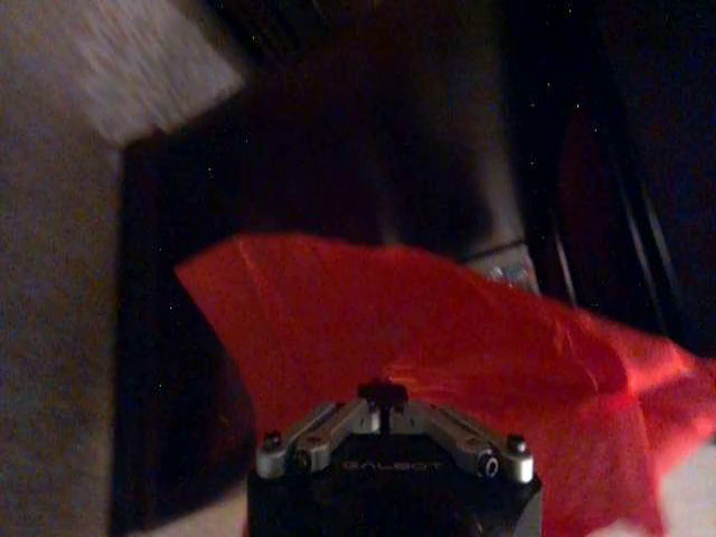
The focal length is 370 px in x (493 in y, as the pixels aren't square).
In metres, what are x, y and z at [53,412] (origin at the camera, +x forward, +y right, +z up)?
(0.448, -0.385, -0.131)

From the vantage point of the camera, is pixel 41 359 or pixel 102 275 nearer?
pixel 41 359

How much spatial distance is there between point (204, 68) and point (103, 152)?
12.96 inches

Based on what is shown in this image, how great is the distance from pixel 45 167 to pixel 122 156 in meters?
0.110

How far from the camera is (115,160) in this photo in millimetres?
584

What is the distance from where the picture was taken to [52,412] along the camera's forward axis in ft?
1.467

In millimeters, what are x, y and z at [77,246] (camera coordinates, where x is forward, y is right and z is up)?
(510, -403, 27)

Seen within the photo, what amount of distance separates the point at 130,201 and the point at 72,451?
27.0 cm

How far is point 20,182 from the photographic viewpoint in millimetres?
461

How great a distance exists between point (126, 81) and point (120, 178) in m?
0.149

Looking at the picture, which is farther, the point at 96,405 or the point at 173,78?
the point at 173,78

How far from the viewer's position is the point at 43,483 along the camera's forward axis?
0.428 metres

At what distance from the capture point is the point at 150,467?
0.470 m

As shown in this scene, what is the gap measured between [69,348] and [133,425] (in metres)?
0.112

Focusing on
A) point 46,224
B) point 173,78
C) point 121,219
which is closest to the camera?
point 46,224

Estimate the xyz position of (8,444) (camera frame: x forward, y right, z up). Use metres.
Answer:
(0.408, -0.399, -0.146)

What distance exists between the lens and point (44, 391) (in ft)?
1.457

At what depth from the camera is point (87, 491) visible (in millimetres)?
466

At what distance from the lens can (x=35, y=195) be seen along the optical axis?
1.553ft

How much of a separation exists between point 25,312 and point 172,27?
0.524 metres

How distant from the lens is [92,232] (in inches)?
20.99

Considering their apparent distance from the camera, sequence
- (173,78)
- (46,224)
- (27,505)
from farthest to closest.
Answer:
(173,78) > (46,224) > (27,505)
